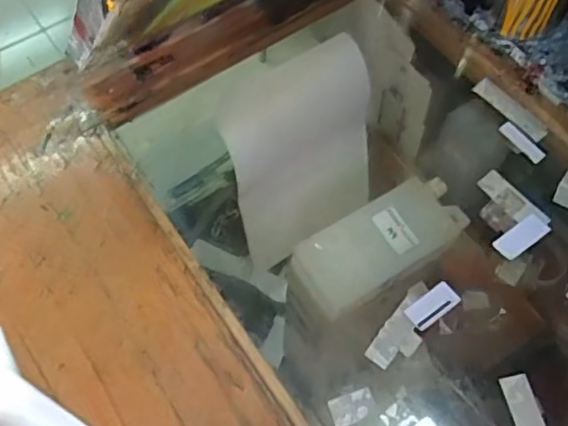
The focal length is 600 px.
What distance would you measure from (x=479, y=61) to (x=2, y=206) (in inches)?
22.76

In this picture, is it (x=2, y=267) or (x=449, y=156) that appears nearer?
(x=2, y=267)

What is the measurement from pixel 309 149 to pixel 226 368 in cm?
34.5

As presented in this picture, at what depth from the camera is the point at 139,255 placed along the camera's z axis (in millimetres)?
624

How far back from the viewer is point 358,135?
0.826 meters

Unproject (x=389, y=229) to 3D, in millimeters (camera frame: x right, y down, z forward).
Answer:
(128, 19, 716)

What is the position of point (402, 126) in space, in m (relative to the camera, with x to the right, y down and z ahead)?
(0.196, -0.143, 0.973)

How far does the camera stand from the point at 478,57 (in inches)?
28.95

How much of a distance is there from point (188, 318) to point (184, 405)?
0.266ft

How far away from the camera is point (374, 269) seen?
0.695m

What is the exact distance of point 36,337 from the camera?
0.576m

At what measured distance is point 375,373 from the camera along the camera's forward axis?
56.8 centimetres

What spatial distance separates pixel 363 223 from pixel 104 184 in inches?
11.94

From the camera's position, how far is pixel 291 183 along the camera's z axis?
80.1 centimetres

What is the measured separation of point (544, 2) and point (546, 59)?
0.073 m

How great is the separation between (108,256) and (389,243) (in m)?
0.320

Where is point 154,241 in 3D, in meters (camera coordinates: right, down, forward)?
(-0.135, 0.030, 0.629)

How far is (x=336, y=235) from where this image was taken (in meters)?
0.716

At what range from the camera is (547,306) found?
93.6 centimetres

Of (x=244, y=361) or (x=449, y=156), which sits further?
(x=449, y=156)
